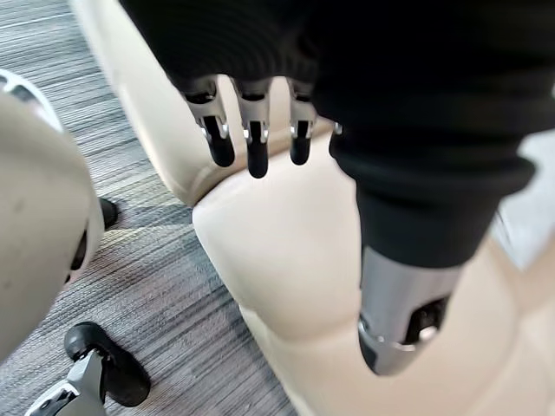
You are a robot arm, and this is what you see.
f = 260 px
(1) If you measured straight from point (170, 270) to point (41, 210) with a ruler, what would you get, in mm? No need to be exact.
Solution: 426 millimetres.
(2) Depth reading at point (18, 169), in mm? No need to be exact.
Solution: 180 millimetres.
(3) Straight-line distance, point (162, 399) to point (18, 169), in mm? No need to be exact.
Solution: 575 millimetres.
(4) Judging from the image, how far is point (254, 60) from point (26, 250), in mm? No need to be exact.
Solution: 226 millimetres.
